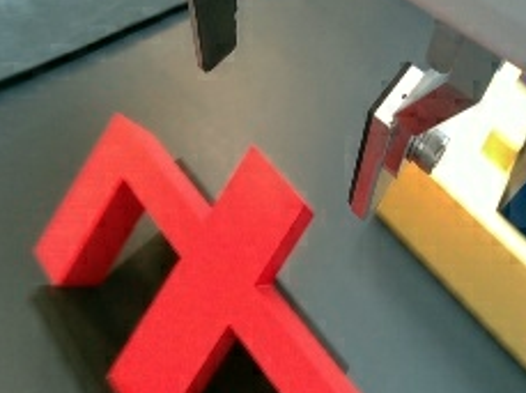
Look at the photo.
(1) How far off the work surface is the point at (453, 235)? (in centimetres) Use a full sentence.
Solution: The point at (453, 235) is 3.4 centimeters above the work surface.
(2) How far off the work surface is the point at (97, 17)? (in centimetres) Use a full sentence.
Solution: The point at (97, 17) is 1.7 centimeters above the work surface.
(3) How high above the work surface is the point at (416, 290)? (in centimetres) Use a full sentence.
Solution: Measured up from the work surface, the point at (416, 290) is at 0.0 centimeters.
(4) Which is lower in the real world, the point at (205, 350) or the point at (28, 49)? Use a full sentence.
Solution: The one that's lower is the point at (28, 49).
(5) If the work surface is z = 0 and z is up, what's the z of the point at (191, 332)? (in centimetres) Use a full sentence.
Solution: The point at (191, 332) is 5.4 centimeters above the work surface.
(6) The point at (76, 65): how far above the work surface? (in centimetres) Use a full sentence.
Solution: Relative to the work surface, the height of the point at (76, 65) is 0.0 centimeters.
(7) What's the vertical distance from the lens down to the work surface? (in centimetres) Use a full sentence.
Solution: The lens's height over the work surface is 20.0 centimeters.
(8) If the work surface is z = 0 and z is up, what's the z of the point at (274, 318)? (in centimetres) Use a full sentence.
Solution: Relative to the work surface, the height of the point at (274, 318) is 7.2 centimeters.
